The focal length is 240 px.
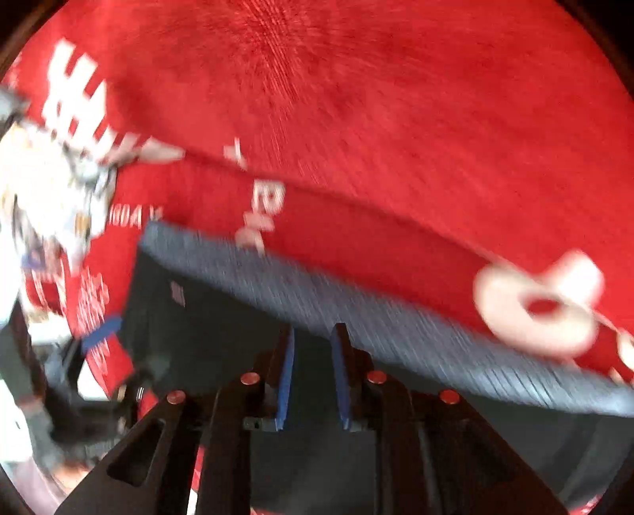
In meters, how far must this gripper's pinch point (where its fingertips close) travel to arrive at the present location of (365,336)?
0.03

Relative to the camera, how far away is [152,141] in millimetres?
257

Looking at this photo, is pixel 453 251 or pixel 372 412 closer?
pixel 372 412

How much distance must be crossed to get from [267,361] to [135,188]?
0.39 metres

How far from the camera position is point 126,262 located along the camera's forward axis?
0.29 meters

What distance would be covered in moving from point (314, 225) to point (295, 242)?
0.067 ft

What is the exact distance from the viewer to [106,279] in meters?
0.31

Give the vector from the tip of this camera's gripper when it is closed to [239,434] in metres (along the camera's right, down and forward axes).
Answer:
(-0.021, 0.009, -0.074)

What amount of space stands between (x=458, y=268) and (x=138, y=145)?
438mm

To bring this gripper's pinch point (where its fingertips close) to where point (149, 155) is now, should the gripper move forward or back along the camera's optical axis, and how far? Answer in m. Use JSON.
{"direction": "forward", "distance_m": 0.174}

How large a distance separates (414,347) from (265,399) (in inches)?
3.57

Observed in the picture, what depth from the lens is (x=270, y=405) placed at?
0.07 metres

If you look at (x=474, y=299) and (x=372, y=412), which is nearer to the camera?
(x=372, y=412)

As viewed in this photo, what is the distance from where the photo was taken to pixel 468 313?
0.468ft

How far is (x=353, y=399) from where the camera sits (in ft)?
0.24

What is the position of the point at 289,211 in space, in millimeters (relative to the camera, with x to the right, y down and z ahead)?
(-17, -49, 202)

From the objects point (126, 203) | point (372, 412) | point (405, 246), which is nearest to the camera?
point (372, 412)

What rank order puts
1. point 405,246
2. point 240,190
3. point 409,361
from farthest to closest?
point 240,190 → point 405,246 → point 409,361

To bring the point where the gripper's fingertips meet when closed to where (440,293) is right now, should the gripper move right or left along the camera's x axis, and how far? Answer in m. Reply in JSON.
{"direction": "right", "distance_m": 0.088}

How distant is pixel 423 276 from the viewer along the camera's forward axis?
0.514 feet

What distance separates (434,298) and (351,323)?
0.203 feet

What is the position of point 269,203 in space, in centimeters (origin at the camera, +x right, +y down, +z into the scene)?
(-3.6, -6.0, 21.1)

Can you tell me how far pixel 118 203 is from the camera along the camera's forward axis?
1.078 feet

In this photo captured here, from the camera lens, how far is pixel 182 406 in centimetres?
6.5

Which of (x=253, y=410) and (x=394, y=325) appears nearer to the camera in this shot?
(x=253, y=410)

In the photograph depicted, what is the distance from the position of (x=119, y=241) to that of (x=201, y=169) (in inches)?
8.00

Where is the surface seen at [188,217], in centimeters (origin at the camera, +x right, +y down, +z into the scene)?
(-14.3, -6.2, 25.9)
